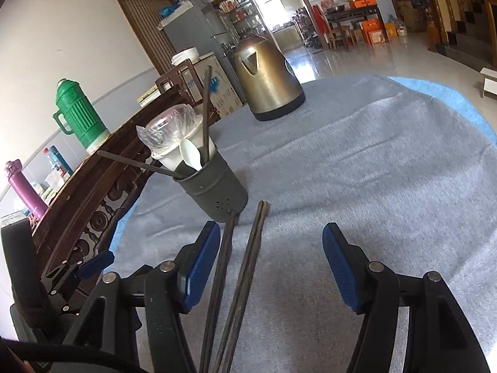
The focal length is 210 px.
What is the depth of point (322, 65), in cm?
293.0
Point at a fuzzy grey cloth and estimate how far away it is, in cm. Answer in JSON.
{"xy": [375, 157], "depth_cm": 28.2}
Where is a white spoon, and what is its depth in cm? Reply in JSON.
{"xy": [189, 151], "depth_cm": 31.6}
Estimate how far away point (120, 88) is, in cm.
157.6
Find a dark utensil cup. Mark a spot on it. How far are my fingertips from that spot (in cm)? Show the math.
Where the fingertips would meet: at (271, 227), depth ≈ 12.9 cm
Dark utensil cup: at (215, 188), depth ≈ 28.6 cm
Forward = object depth − fingertip depth = 28.6 − 12.9 = 15.7 cm
Right of the fingertips ≈ -7.6 cm
Down from the fingertips ≈ -1.0 cm
Total distance = √(forward² + right² + down²) = √(15.7² + (-7.6)² + (-1.0)²) = 17.5 cm
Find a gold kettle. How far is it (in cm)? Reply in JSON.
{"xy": [272, 89], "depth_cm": 49.2}
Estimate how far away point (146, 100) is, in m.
1.627
